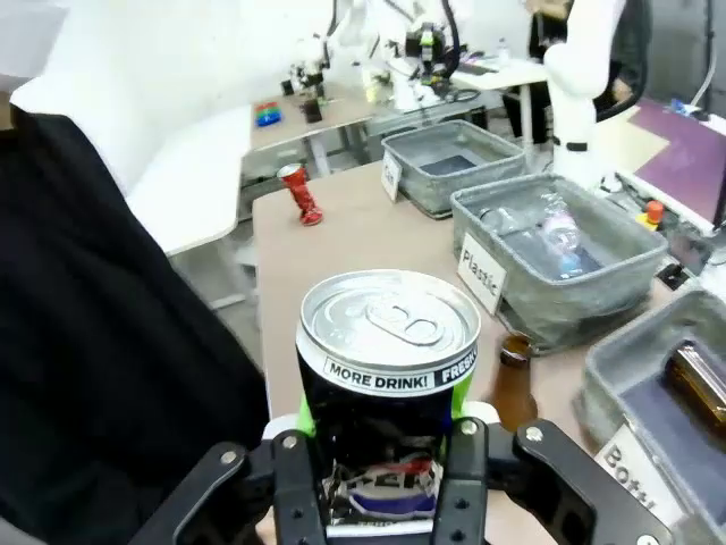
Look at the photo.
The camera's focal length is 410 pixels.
Prompt: Check whether the black can at (386, 376) lies at a greater depth than the red can at (303, 193).
Response: no

Prompt: Answer this for the image: the point at (138, 355) closer to the camera than the point at (60, 50)?
Response: yes

Prompt: Depth reading at the point at (546, 189)? In cm, please.
Response: 66.4 centimeters

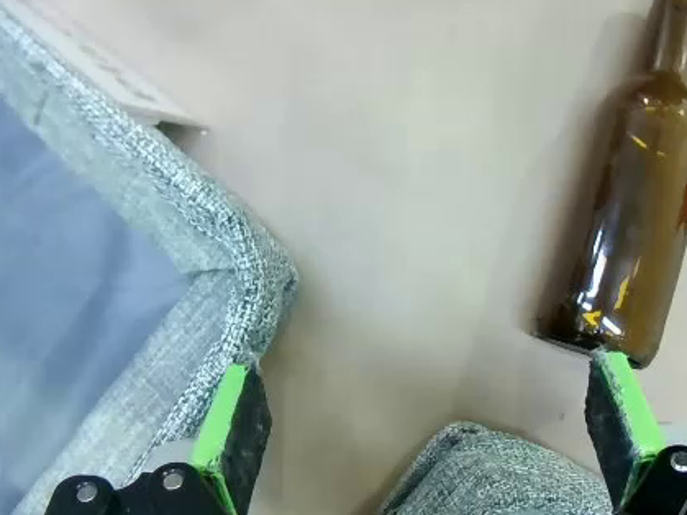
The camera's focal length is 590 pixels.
Prompt: Check whether the fallen brown bottle at (648, 205) lies at a greater depth than the point at (82, 494).
Response: yes

Prompt: Answer this for the image: the point at (543, 105) closer to the camera than the point at (130, 168)?
Response: no

Prompt: Depth reading at the point at (346, 463)? In cm, please.
Response: 25.2 centimeters

